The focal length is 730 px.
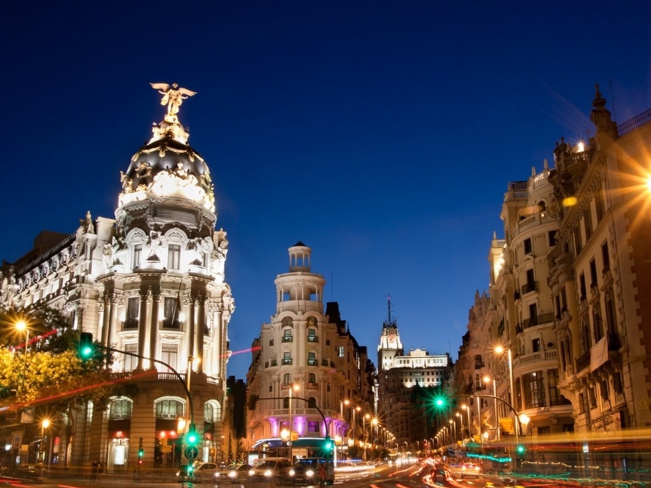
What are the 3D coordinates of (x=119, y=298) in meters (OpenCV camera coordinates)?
(-19.92, 5.31, 70.74)

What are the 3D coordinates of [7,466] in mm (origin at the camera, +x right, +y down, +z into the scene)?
(-21303, 14920, 48942)

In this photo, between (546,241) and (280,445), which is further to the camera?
(280,445)

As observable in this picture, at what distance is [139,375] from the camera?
217 feet

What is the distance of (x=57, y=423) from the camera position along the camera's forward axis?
67.0 meters

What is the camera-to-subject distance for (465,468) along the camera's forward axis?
70.8 meters

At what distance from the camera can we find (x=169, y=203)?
237 ft

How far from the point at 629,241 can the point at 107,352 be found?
46223 mm

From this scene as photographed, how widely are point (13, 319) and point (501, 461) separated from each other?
3665 centimetres

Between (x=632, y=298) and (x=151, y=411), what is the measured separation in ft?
152

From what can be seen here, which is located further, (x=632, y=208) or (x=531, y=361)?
(x=531, y=361)

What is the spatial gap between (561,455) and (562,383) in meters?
5.50

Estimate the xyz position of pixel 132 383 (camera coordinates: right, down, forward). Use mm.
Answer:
(-16885, 12229, 63822)

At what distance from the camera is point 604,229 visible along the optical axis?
36.2 m

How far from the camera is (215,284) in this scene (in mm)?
74492

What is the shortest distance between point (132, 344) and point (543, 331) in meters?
37.8

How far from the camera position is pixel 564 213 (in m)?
47.3

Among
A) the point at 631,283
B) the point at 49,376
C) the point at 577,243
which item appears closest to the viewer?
the point at 631,283

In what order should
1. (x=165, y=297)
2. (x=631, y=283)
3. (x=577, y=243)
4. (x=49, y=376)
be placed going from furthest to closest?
(x=165, y=297), (x=49, y=376), (x=577, y=243), (x=631, y=283)

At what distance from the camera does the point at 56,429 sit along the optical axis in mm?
70780

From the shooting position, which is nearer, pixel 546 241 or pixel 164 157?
pixel 546 241

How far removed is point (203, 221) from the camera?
74691 millimetres

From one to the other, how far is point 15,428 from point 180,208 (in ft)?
83.1
